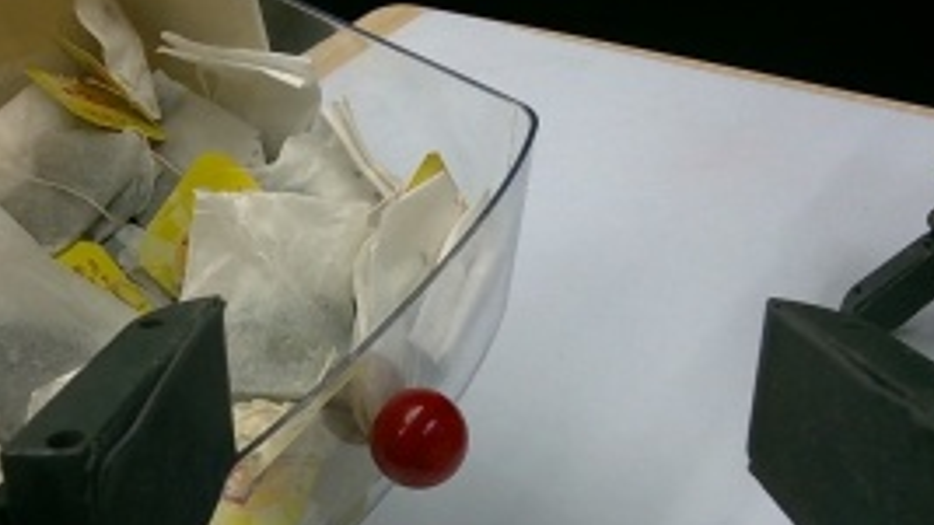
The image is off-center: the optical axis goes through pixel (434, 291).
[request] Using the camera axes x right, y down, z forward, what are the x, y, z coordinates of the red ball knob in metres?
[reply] (-0.002, 0.024, 0.128)
